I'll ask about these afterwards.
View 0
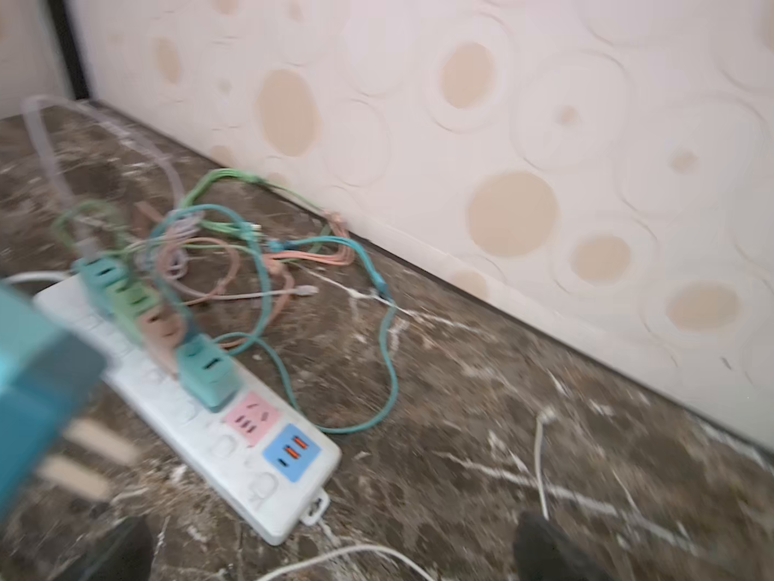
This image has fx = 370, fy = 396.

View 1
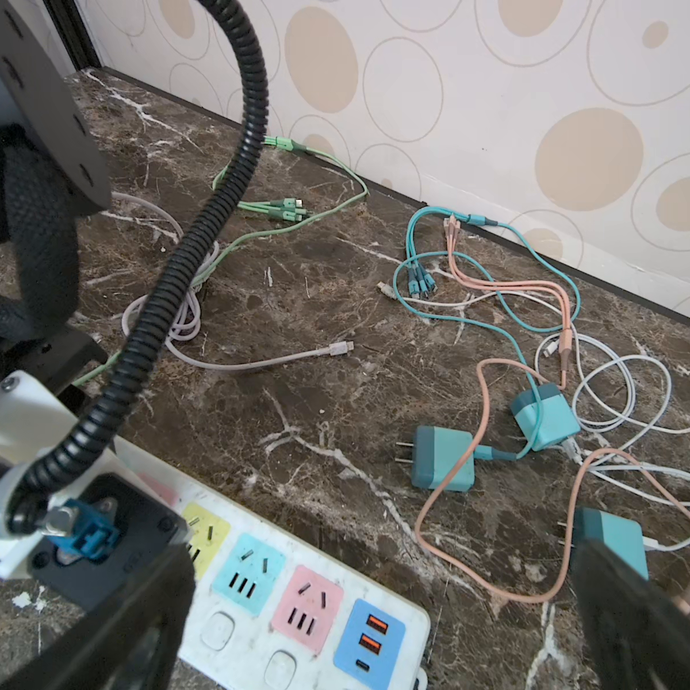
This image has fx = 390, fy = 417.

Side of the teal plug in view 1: right.
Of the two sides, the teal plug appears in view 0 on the left.
